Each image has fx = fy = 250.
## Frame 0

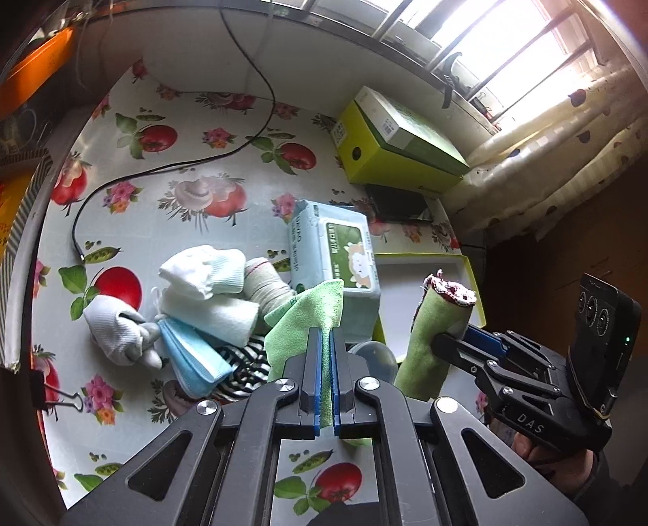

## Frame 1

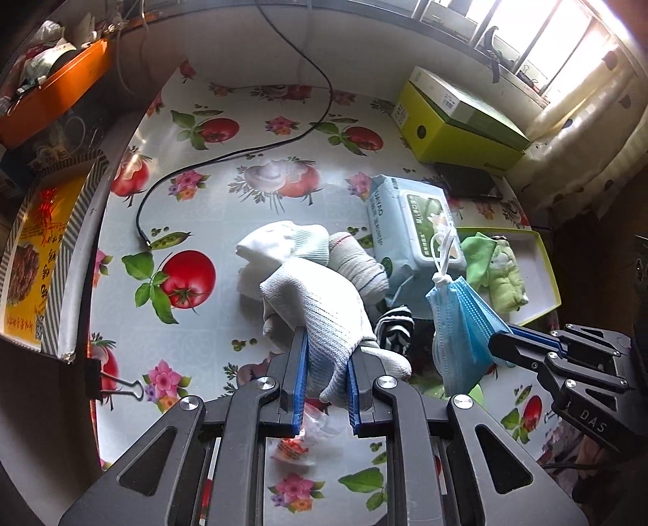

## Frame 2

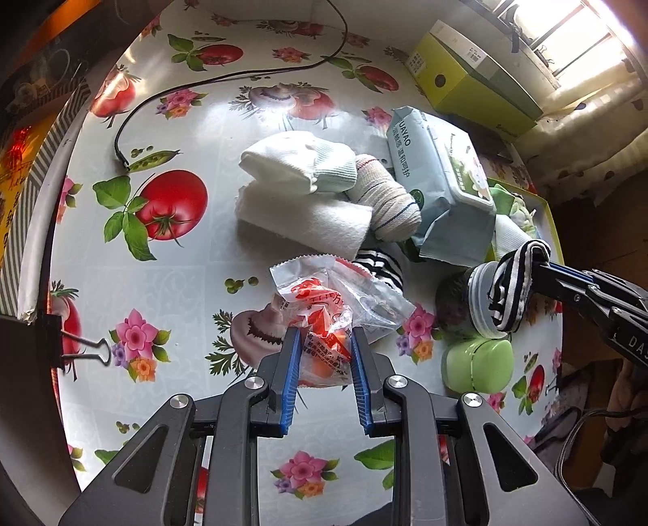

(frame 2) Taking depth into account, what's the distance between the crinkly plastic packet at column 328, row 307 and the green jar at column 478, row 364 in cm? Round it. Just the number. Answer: 16
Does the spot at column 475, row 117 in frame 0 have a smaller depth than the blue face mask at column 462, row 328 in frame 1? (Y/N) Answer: N
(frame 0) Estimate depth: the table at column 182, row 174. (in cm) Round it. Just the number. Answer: 29
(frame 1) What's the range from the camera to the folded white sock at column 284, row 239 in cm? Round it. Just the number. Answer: 22
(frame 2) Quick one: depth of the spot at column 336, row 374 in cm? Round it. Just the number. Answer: 11
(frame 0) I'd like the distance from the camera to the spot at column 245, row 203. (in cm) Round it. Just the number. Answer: 32
